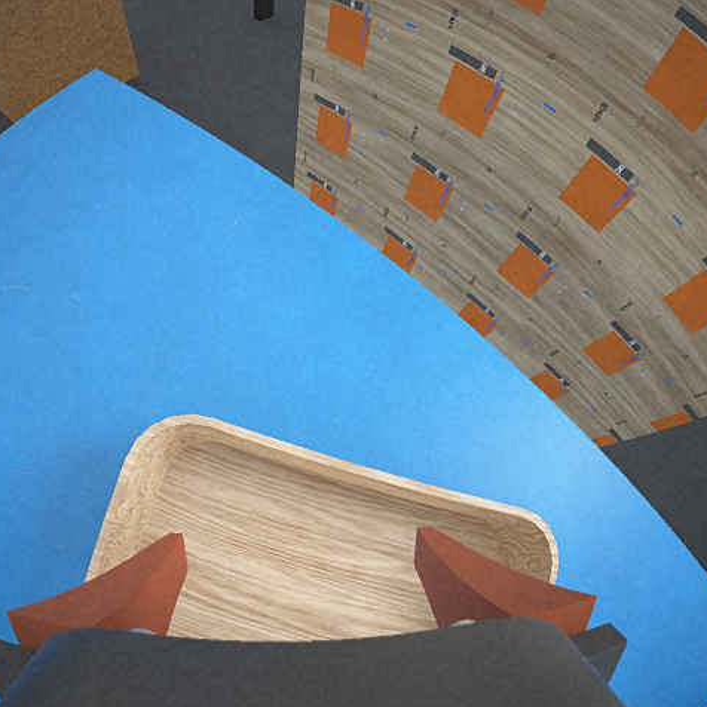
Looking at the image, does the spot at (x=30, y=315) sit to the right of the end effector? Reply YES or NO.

NO

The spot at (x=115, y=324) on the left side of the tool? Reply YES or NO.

YES

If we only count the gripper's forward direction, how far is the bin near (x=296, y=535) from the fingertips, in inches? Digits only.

3.3

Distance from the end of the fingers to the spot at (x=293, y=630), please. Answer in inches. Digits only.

4.2

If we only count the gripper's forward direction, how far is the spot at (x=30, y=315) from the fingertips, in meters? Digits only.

0.126

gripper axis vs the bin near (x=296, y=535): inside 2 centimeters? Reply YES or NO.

NO

